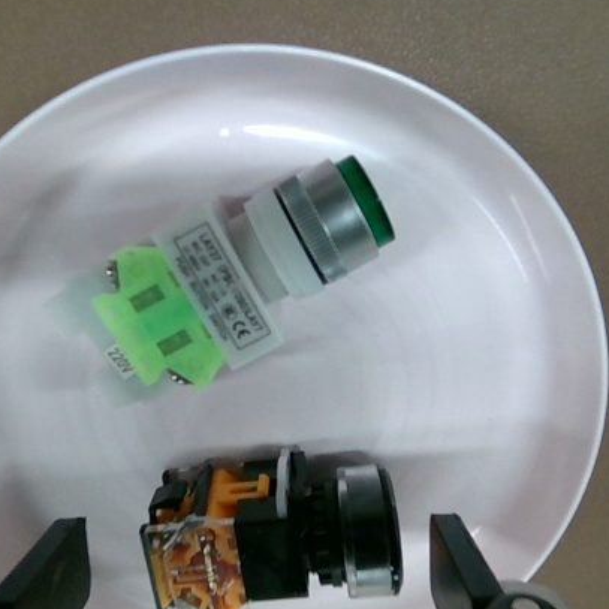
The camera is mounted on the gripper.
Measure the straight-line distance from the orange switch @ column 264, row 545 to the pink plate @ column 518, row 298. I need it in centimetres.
Around 9.4 cm.
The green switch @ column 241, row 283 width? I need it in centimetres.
Around 3.6 cm.
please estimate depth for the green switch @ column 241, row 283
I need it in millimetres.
Around 129 mm.
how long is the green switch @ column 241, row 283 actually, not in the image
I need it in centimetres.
Around 6.8 cm.
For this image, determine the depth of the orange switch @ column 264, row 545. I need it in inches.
Around 5.8 in.
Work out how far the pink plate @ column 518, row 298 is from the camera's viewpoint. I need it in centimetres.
Around 15.7 cm.
